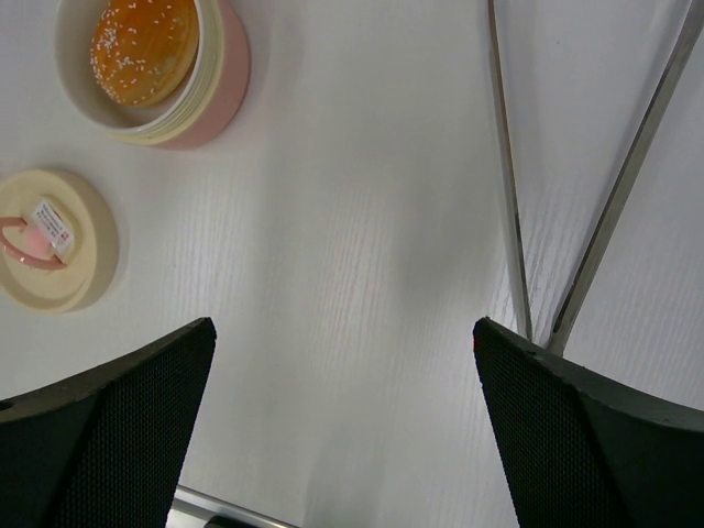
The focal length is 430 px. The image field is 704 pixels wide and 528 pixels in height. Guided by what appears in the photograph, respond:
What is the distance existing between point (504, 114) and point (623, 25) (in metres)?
0.076

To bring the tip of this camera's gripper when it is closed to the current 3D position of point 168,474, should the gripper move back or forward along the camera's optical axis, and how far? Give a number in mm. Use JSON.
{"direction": "back", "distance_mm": 35}

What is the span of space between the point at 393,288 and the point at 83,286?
0.783 feet

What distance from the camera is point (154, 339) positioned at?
338 millimetres

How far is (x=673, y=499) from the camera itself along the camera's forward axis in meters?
0.060

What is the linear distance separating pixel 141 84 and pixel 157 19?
1.53 inches

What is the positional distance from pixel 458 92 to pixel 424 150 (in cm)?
3.9

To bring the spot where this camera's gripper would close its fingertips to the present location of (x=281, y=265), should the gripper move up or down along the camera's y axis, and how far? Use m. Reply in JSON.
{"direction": "up", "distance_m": 0.022}

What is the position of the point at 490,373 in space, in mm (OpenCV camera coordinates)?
(44, 33, 136)

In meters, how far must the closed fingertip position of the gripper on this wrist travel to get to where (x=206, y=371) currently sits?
0.047

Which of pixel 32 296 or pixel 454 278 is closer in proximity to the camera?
pixel 454 278

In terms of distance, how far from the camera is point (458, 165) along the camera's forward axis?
26.7 centimetres

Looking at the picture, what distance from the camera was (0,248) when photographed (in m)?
0.348

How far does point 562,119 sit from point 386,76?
0.109 meters

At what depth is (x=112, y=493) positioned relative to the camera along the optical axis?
0.087 meters

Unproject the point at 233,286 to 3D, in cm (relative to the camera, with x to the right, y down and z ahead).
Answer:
(-8.6, 1.4, 31.5)

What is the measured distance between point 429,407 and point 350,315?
8.2cm

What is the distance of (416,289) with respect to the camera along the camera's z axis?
0.282 metres

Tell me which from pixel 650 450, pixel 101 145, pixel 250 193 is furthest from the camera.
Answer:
pixel 101 145

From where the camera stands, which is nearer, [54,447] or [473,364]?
[54,447]

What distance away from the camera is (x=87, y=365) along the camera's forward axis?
0.358 metres

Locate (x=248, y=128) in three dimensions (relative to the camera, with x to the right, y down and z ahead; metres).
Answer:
(-0.072, -0.097, 0.298)

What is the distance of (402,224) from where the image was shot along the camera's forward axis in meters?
0.280

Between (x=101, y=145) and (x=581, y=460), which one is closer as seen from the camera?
(x=581, y=460)

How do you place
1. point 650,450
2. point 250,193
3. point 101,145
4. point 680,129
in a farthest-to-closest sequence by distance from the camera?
point 101,145 > point 250,193 > point 680,129 > point 650,450

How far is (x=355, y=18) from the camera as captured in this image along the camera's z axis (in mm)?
272

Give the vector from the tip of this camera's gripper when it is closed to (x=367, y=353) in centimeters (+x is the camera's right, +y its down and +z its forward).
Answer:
(1.5, 3.9, 14.6)
